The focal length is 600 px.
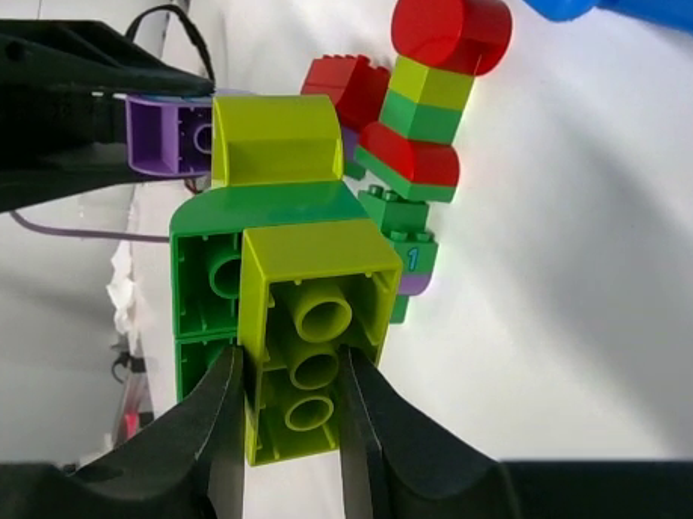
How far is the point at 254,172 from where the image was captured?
0.500 ft

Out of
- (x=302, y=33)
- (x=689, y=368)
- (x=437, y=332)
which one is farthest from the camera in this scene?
(x=302, y=33)

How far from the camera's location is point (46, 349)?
141.9 cm

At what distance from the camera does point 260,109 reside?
156 millimetres

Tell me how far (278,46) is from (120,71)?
321mm

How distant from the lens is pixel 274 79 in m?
0.56

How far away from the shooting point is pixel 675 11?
188 millimetres

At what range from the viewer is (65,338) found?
1.42m

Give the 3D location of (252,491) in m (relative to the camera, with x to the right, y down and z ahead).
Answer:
(-0.091, 0.225, 0.563)

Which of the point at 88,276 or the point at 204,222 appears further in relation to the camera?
the point at 88,276

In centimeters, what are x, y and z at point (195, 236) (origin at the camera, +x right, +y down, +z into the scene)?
(-3.6, -0.5, 13.8)

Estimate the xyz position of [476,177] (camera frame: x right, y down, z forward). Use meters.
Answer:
(0.068, -0.043, 0.321)

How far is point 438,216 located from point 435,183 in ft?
0.09

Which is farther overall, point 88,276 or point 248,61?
point 88,276

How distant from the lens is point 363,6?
0.42 m

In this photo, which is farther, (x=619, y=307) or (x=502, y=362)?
(x=502, y=362)

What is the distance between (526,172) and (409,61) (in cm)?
8.9

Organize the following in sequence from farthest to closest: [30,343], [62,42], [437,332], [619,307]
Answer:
[30,343], [437,332], [62,42], [619,307]

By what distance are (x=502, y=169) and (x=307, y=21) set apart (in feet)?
0.89

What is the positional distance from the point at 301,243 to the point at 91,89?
172 millimetres

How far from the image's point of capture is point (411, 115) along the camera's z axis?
0.32 metres

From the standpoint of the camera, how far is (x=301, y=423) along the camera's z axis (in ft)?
0.48

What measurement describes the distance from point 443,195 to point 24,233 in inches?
42.36
